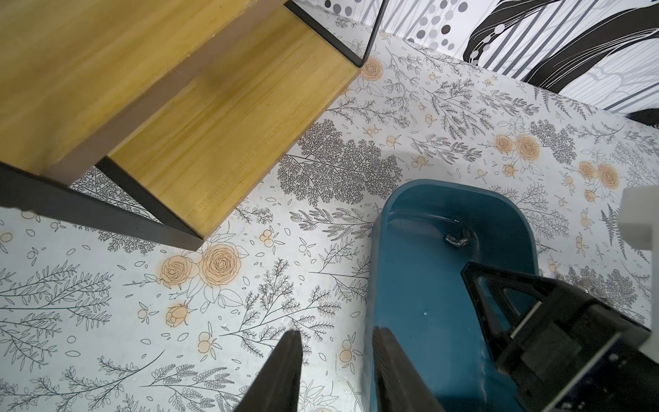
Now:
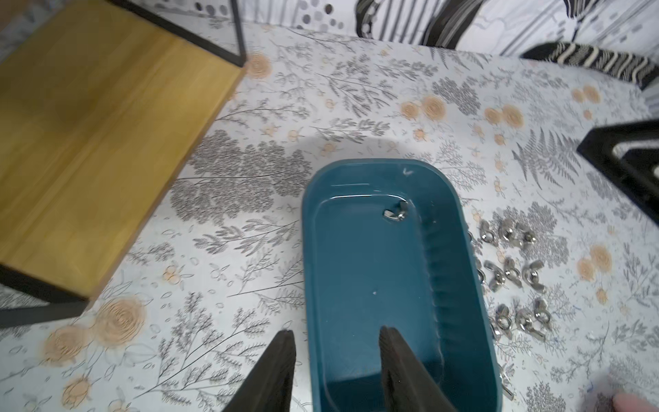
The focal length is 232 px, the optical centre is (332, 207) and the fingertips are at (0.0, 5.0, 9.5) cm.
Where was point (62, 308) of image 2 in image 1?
[181, 239]
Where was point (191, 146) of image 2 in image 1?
[304, 129]
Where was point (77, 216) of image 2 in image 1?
[206, 165]
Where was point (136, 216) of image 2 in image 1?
[251, 179]
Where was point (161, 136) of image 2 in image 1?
[282, 113]
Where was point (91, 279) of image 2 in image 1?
[207, 222]
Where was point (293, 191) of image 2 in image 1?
[381, 192]
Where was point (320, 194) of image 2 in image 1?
[399, 204]
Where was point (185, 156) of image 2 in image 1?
[297, 136]
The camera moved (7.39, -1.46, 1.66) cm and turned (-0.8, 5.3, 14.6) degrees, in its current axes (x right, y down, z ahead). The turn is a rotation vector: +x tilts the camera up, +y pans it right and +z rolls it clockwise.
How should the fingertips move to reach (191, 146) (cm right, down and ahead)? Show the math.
Match in image 1: (304, 129)
Lens distortion: small
With the camera's turn undone = (304, 129) rotated by (0.8, -5.3, -14.6) degrees = (262, 136)
Shift in x = 262 - 191 = 71 px
Pixels from centre = 262 - 332 = -70 px
Depth = (focal length * move right - pixels from centre * move ahead) / shift = (232 * 7.39 - (-70) * 1.66) / 71 = (1714.48 - (-116.2)) / 71 = 1830.68 / 71 = 25.8 cm
Right of the camera ~ -15.8 cm
Down from the camera ~ -6.3 cm
Offset = (right, down, depth) - fingertips = (-15.8, -6.3, 25.8) - (0.0, 5.0, 9.5) = (-15.8, -11.3, 16.3) cm
Between the fingers? no
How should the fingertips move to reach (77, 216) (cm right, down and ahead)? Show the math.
Match in image 1: (206, 165)
Lens distortion: small
With the camera's turn undone = (206, 165) rotated by (0.8, -5.3, -14.6) degrees = (169, 197)
Shift in x = 169 - 77 = 92 px
Pixels from centre = 169 - 332 = -163 px
Depth = (focal length * move right - pixels from centre * move ahead) / shift = (232 * 7.39 - (-163) * 1.66) / 92 = (1714.48 - (-270.58)) / 92 = 1985.06 / 92 = 21.6 cm
Right of the camera = (x - centre x) * depth / focal length = (77 - 332) * 21.6 / 232 = -23.7 cm
Down from the camera = (y - centre y) * depth / focal length = (216 - 207) * 21.6 / 232 = 0.8 cm
Offset = (right, down, depth) - fingertips = (-23.7, 0.8, 21.6) - (0.0, 5.0, 9.5) = (-23.7, -4.2, 12.1) cm
Between the fingers? no
